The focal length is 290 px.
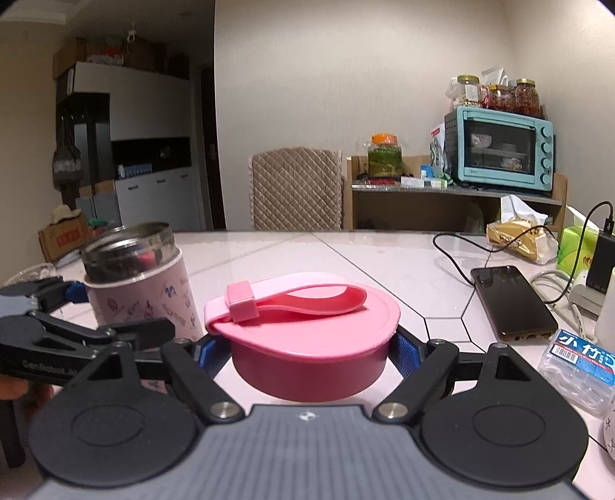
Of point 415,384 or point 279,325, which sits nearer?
point 415,384

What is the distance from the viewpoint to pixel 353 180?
3.286 feet

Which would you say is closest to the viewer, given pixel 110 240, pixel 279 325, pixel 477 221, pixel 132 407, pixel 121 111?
pixel 132 407

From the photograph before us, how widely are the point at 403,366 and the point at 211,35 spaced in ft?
10.40

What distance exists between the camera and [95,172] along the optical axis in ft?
6.34

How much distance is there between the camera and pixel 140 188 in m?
2.23

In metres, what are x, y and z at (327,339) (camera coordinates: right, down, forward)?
(0.007, 0.031, 0.111)

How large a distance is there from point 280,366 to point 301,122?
4.492 ft

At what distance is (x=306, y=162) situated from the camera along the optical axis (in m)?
1.22

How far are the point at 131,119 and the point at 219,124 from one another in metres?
1.35

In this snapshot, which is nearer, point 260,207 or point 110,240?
point 110,240

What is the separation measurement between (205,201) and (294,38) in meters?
2.34

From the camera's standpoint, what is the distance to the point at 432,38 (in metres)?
0.96

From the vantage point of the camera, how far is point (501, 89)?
78.7 cm

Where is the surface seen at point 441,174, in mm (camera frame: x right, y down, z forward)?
(518, -335, 1004)

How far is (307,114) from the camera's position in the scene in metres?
1.26

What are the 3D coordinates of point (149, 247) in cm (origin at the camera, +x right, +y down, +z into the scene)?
(-10.4, -0.8, 16.6)

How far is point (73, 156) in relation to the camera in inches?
64.12

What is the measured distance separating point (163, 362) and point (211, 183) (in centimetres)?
333.6

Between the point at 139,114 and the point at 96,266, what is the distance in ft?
8.92

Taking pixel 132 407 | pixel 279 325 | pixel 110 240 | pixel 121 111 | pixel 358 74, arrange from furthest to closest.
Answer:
1. pixel 121 111
2. pixel 358 74
3. pixel 110 240
4. pixel 279 325
5. pixel 132 407

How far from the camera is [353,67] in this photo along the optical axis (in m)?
1.12

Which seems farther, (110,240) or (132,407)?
(110,240)
